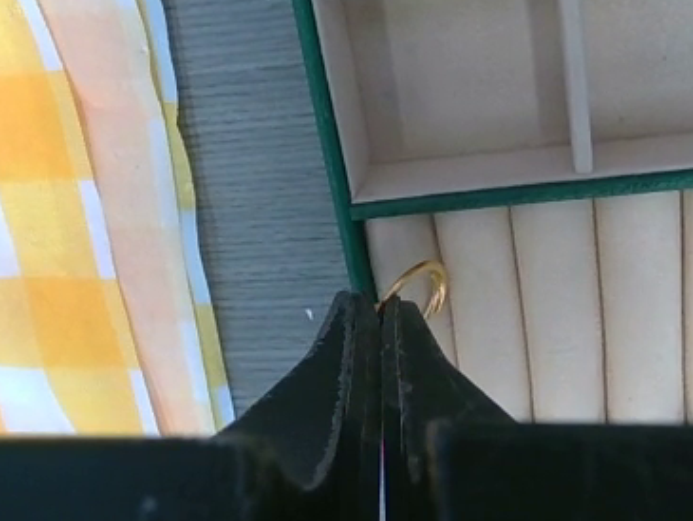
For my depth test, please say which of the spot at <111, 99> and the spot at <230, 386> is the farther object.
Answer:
spot at <230, 386>
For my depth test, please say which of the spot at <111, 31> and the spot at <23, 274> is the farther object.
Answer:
spot at <23, 274>
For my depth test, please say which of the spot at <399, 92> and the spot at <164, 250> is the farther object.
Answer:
spot at <164, 250>
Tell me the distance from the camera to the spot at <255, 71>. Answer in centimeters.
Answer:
16.8
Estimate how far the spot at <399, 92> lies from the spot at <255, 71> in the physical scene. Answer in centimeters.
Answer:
3.3
